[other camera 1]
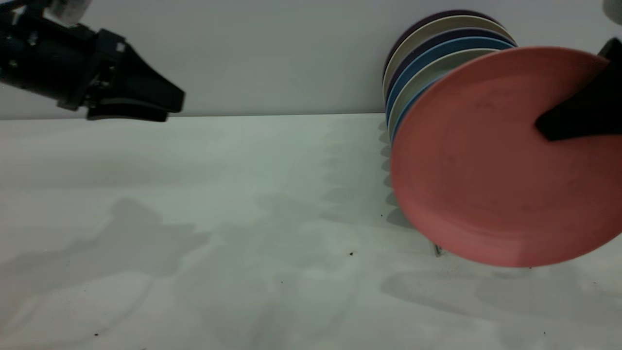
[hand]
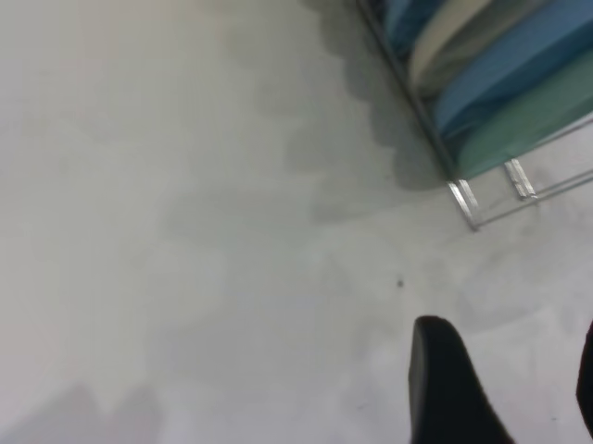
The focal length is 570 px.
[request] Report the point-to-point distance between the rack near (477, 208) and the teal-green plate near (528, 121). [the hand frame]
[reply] They're about 10.9 centimeters apart.
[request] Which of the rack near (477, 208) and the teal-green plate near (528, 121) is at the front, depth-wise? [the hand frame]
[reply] The teal-green plate.
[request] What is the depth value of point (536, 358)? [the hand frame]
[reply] It's 44.6 centimeters away.
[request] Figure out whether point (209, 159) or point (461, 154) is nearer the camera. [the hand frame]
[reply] The closer one is point (209, 159).
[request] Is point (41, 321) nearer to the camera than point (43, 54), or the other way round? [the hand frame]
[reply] Looks like point (41, 321).
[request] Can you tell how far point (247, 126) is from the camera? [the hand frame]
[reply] Point (247, 126) sits about 34.9 centimeters away.
